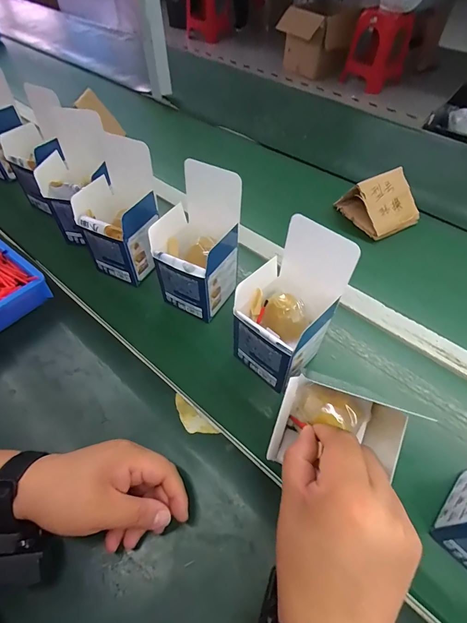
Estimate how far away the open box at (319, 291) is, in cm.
37.2
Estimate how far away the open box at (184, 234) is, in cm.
44.1
